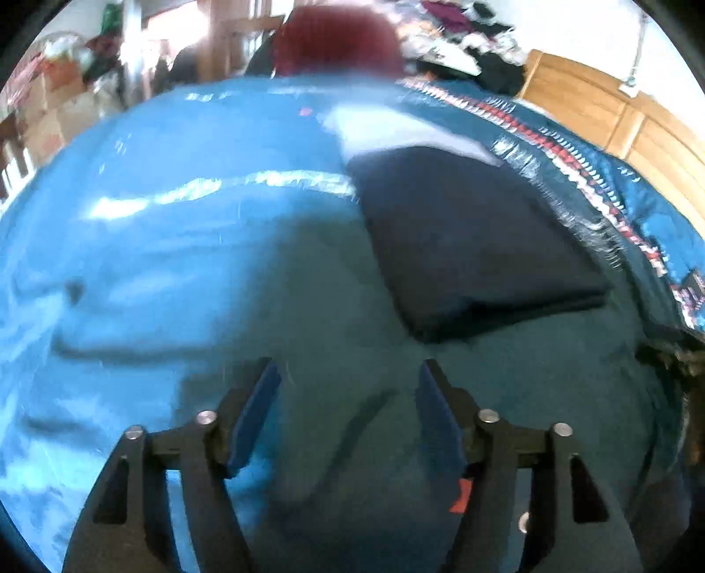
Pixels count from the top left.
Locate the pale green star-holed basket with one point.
Not in this picture
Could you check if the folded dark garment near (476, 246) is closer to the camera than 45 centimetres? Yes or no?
Yes
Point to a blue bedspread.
(176, 246)
